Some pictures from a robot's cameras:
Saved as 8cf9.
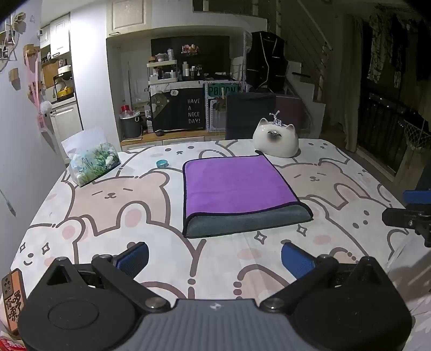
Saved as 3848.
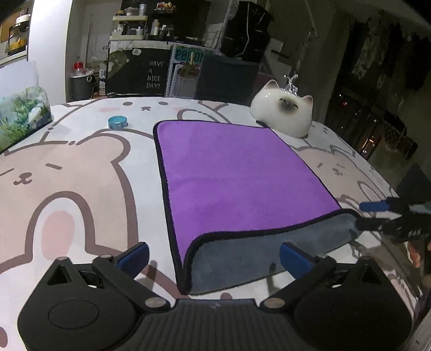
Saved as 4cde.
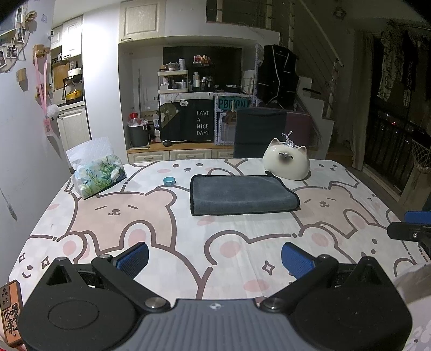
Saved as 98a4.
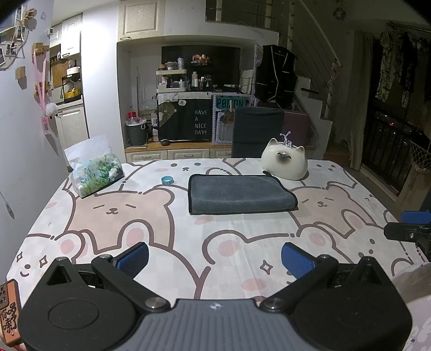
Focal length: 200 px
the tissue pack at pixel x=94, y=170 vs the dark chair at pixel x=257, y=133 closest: the tissue pack
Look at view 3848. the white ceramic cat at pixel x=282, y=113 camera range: 46.3cm
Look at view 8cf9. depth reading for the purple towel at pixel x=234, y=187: 54.6cm
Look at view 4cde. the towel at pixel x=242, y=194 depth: 57.3cm
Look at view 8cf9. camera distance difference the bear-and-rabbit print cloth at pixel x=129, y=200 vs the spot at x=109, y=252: 13.6cm
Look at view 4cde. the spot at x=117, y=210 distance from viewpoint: 51.7cm
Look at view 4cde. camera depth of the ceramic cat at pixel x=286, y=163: 65.7cm
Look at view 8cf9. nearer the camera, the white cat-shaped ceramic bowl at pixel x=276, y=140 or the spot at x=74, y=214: the spot at x=74, y=214
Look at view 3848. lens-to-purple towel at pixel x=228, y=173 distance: 29.4cm
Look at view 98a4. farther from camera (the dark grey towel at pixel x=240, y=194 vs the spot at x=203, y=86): the spot at x=203, y=86
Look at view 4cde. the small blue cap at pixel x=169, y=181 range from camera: 63.5cm
